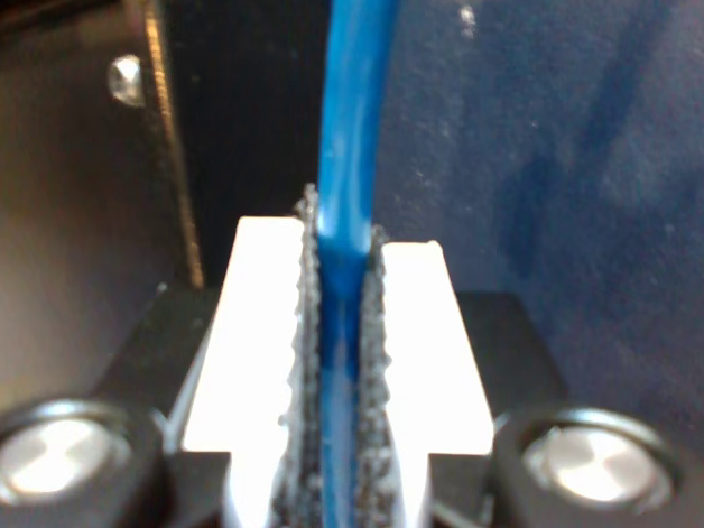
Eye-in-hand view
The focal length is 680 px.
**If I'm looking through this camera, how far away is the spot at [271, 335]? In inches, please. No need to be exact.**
~3in.

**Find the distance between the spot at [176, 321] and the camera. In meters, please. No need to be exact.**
~0.09m.

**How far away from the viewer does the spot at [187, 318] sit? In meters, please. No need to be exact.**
~0.09m.

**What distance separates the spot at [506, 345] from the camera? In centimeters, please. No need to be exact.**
~9cm.

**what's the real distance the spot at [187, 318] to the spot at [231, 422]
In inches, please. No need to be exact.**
~1in.

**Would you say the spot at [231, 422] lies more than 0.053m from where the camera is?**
Yep.

